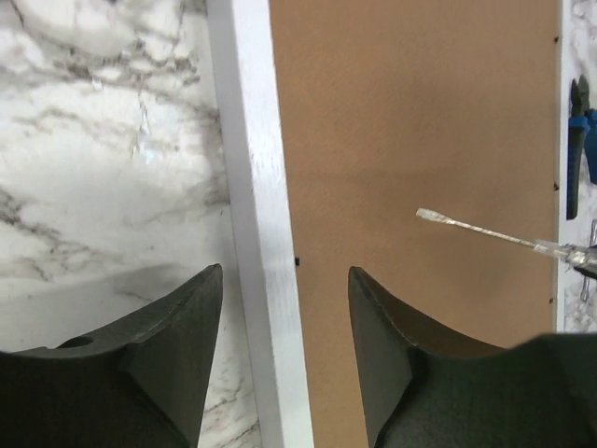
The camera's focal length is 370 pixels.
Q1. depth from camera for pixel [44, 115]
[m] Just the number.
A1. 0.135

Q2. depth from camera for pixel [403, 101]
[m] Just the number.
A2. 0.223

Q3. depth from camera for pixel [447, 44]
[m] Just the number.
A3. 0.245

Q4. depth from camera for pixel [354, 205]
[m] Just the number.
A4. 0.205

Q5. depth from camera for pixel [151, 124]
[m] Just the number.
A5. 0.157

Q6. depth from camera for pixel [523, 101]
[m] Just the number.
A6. 0.311

